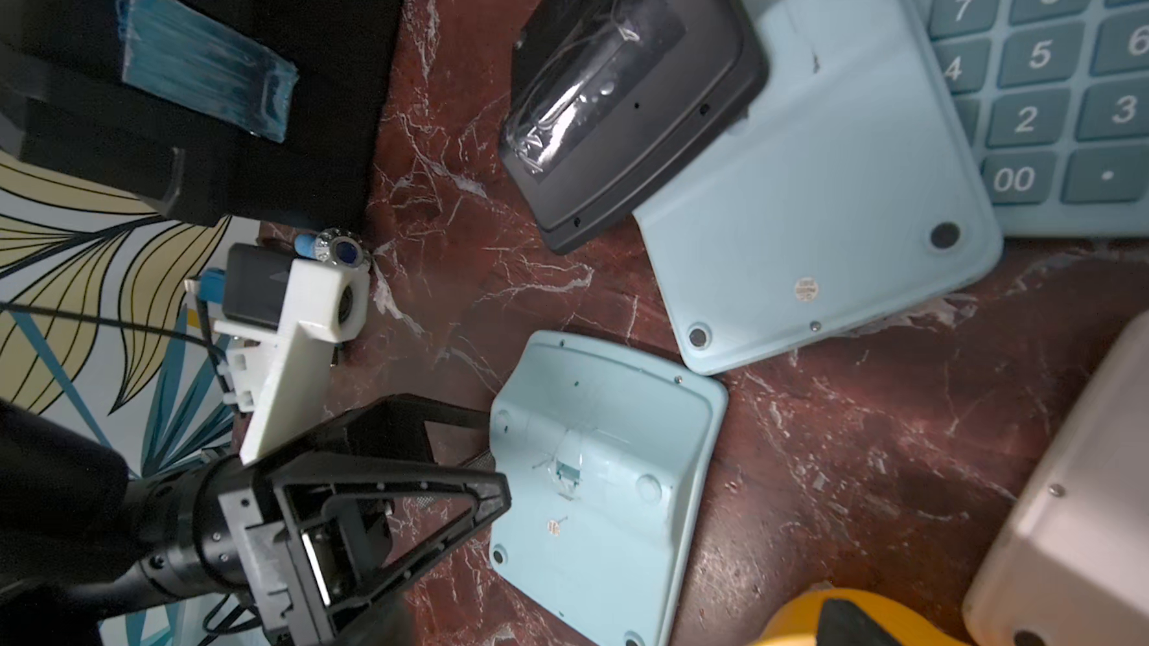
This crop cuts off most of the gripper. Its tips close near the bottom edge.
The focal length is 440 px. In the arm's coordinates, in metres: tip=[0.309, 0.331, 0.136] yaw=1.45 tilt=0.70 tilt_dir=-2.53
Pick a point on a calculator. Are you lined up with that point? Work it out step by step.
Calculator: pixel (1095, 84)
Where the gripper would land, going straight down: (746, 501)
Gap right in the picture: about 0.109 m
Gap up in the picture: about 0.134 m
Picture right, in the arm's axes = (cos(yaw), sin(yaw)) = (cos(1.45), sin(1.45)) = (0.121, 0.993)
Picture up, in the arm's axes = (-sin(yaw), cos(yaw)) = (-0.993, 0.121)
Move = gap right * picture right + gap up * picture up = 0.109 * (0.121, 0.993) + 0.134 * (-0.993, 0.121) = (-0.120, 0.124) m
Target = tip + move = (0.309, 0.331) + (-0.120, 0.124) = (0.189, 0.455) m
Distance to move = sqrt((-0.120)^2 + 0.124^2) = 0.173 m
Lined up (within 0.02 m)? 0.173 >= 0.02, so no
